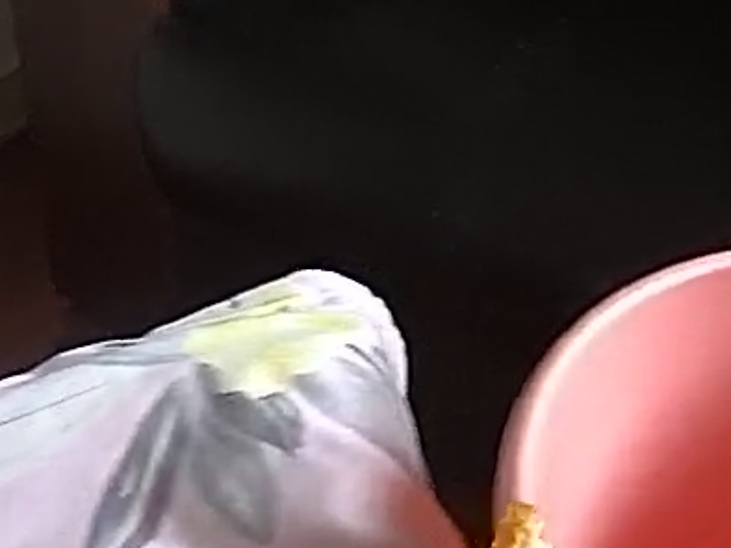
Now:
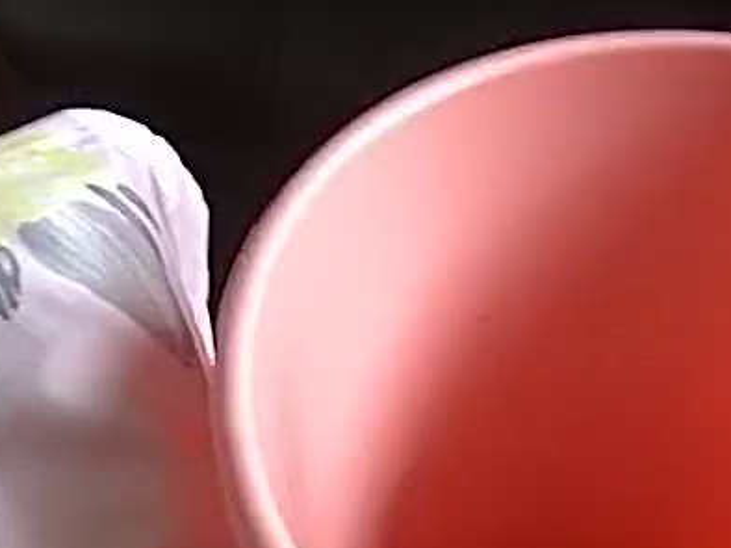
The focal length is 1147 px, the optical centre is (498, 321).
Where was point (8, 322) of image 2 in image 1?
[292, 457]
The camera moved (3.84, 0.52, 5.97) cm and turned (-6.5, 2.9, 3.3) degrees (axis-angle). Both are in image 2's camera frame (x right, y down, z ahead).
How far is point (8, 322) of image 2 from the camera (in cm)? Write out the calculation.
Match in image 1: (292, 457)
Lens distortion: too large to triangulate
Depth by eye ≈ 23.0 cm
